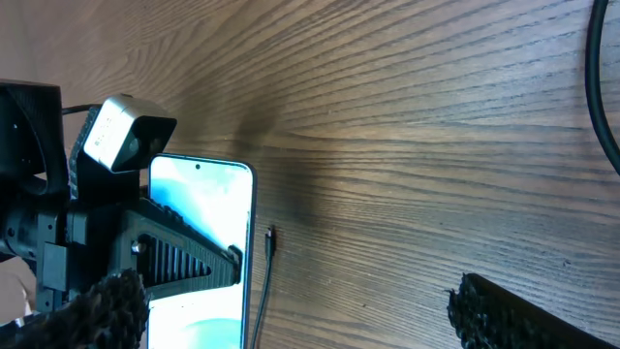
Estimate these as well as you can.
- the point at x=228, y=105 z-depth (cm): 32
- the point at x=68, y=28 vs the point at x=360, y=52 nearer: point at x=360, y=52
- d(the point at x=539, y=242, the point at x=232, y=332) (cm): 19
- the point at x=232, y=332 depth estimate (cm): 20
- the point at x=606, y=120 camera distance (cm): 15
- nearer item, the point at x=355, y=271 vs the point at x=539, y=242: point at x=539, y=242
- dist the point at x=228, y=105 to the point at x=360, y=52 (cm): 16
